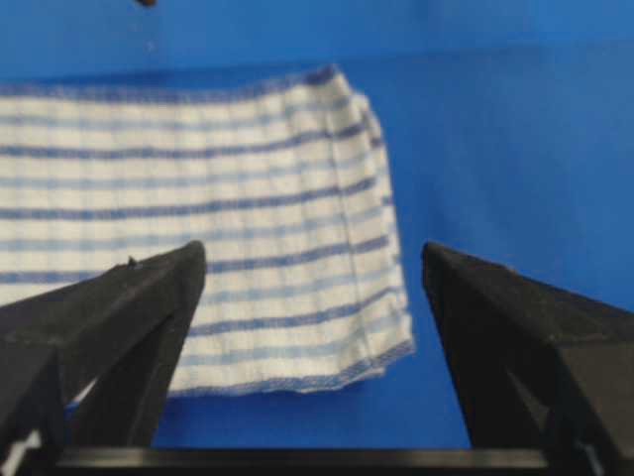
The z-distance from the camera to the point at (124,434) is 12.3 cm.
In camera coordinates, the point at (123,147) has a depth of 27.5 cm.
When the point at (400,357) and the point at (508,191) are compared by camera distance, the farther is the point at (508,191).
